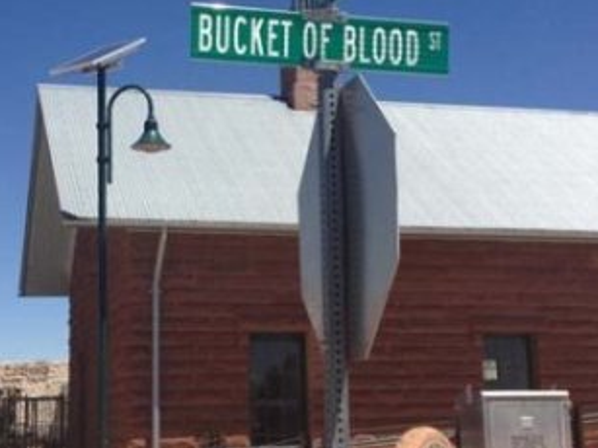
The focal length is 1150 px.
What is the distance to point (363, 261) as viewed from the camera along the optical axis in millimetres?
4023

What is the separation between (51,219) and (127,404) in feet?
20.7

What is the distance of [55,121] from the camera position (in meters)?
17.3

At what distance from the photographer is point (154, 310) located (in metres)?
14.7

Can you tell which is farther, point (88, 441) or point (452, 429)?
point (88, 441)

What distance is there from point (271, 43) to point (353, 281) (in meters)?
1.13

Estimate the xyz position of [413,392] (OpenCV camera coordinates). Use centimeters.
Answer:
(160, 235, 1611)

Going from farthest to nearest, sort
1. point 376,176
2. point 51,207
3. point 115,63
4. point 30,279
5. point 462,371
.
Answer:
point 30,279, point 51,207, point 462,371, point 115,63, point 376,176

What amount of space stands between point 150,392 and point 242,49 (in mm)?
10728

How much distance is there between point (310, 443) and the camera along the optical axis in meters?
13.4

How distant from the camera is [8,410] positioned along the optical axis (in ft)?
73.0

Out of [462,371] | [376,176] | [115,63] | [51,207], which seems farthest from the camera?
[51,207]

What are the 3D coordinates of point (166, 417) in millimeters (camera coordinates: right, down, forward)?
(-1719, 2514, 14810)

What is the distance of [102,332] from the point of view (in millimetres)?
13088

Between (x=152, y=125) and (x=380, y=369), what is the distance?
5185mm

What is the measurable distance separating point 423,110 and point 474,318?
5.50m

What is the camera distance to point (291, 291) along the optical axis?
51.6 ft

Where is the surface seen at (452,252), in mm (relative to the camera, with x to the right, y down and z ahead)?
(2219, 407, 16710)

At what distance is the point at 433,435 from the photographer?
266 inches

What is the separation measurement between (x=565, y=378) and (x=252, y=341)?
4.75m

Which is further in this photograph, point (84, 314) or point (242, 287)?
point (84, 314)

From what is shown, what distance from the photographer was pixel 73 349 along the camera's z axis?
73.9 feet

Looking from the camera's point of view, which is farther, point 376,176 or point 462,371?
point 462,371
